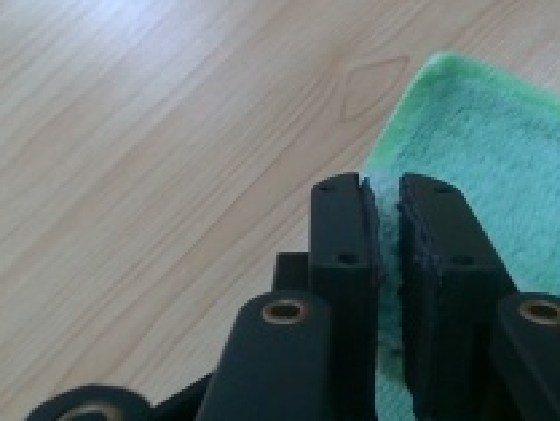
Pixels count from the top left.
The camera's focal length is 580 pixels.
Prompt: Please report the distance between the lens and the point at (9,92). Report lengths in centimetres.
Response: The distance from the camera to the point at (9,92) is 23.4 cm.

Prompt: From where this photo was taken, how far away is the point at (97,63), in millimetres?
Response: The point at (97,63) has a depth from the camera of 228 mm.

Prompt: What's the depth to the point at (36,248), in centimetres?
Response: The point at (36,248) appears at a camera distance of 19.9 cm.

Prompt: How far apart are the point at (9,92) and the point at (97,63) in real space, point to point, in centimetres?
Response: The vector from the point at (9,92) to the point at (97,63) has a length of 3.6 cm.

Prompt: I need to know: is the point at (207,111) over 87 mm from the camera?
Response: yes

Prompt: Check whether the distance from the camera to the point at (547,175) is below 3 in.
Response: no

